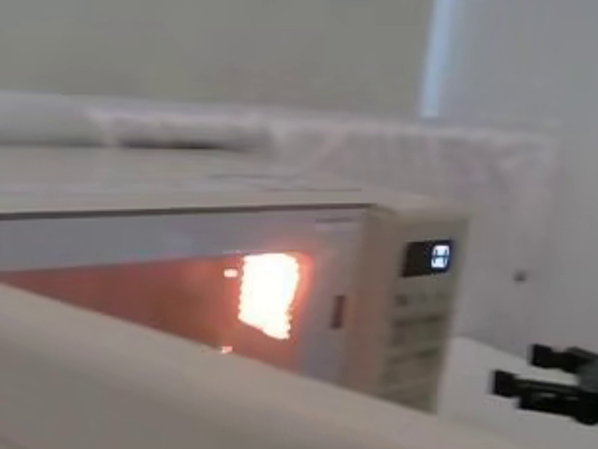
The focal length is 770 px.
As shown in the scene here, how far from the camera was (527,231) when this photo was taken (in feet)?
3.697

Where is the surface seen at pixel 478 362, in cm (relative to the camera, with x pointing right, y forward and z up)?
(22.7, 100.1, -17.8)

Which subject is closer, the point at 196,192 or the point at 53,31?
the point at 196,192

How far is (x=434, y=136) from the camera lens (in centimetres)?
97.4

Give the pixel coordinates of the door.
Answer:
(84, 434)

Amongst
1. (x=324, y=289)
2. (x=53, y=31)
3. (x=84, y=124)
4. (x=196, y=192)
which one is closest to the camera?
(x=196, y=192)

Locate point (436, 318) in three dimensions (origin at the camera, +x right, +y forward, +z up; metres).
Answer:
(0.094, 0.546, -0.066)

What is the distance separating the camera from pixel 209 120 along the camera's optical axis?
2.420 feet

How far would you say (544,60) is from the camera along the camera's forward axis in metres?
1.137

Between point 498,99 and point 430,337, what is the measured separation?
715mm

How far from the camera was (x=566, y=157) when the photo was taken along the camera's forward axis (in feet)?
3.698

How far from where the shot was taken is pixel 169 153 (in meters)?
0.667

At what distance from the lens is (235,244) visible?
43.5 cm

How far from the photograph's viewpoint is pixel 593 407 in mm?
535

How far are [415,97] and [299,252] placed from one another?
29.53 inches

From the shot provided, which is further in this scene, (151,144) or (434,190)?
(434,190)

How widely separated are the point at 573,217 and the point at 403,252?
695mm

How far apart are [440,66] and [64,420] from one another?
1.086 metres
